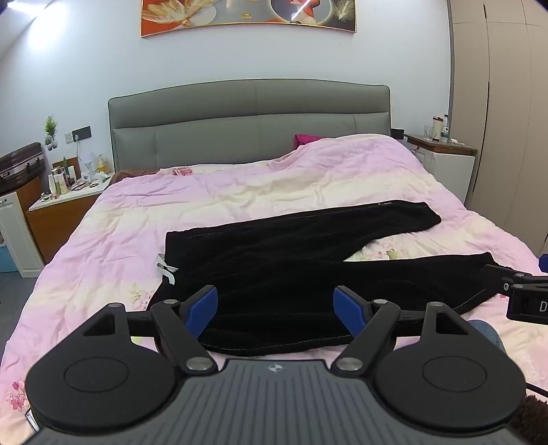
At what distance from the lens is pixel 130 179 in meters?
1.102

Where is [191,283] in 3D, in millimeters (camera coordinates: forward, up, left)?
(507, -122, 180)

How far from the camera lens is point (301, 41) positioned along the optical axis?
133.9cm

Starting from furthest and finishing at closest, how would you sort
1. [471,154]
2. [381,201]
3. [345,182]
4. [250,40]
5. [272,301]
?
[471,154] > [250,40] > [345,182] > [381,201] > [272,301]

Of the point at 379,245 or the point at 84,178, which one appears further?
the point at 84,178

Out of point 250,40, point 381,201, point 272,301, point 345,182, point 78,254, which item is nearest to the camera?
point 272,301

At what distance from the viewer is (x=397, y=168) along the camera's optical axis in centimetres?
110.7

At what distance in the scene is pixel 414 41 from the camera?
1373 mm

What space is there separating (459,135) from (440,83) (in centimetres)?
48.2

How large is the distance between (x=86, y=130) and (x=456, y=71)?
119.66 inches

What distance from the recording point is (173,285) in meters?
0.480

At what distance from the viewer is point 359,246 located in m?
0.660

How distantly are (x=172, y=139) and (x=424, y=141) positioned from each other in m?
1.696

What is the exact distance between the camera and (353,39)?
135.5cm

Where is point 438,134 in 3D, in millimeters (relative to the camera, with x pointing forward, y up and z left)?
(1506, 706, -1240)

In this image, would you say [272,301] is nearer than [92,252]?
Yes

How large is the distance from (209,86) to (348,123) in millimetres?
911

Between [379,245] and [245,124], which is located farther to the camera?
[245,124]

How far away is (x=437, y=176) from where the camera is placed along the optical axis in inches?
60.01

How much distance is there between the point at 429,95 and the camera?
159.7 centimetres

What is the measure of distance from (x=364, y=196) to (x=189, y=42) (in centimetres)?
144.9

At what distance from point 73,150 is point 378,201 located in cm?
203.9

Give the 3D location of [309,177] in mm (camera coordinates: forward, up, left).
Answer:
(1005, 205, -143)
